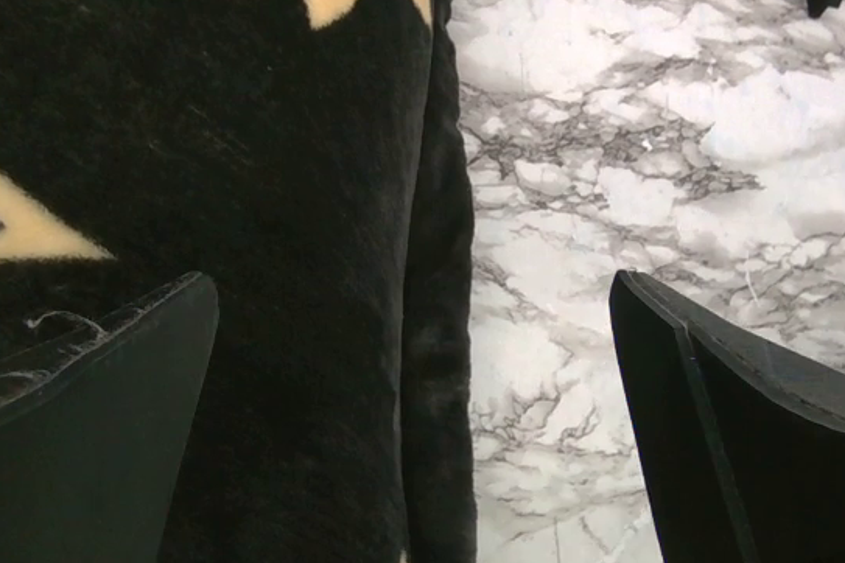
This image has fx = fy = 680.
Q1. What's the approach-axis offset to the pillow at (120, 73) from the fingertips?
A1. 0.073 m.

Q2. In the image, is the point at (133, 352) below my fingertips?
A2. Yes.

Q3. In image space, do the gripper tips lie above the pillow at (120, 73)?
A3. No.

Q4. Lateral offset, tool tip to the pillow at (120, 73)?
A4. 0.088 m left.

